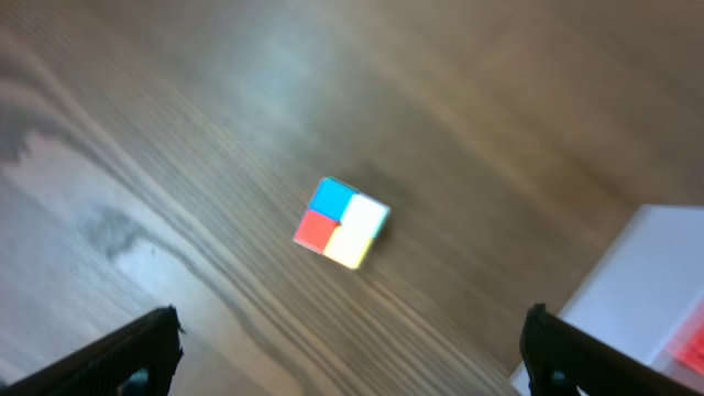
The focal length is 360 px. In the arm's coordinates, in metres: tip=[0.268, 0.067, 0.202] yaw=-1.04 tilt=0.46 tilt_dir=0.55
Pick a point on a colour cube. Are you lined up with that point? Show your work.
Colour cube: pixel (343, 220)
Where the gripper would land: (353, 244)
Gap right in the picture ≈ -0.008 m
Gap up in the picture ≈ 0.018 m
Picture right, in the arm's axes = (cos(yaw), sin(yaw)) = (cos(-1.04), sin(-1.04)) = (0.506, -0.862)
Picture up, in the arm's axes = (-sin(yaw), cos(yaw)) = (0.862, 0.506)
Move = gap right × picture right + gap up × picture up = -0.008 × (0.506, -0.862) + 0.018 × (0.862, 0.506) = (0.011, 0.016) m
New position = tip + move = (0.268, 0.067) + (0.011, 0.016) = (0.279, 0.083) m
Length of the move = √(0.011² + 0.016²) = 0.019 m
Lined up (within 0.02 m)? 0.019 < 0.02, so yes
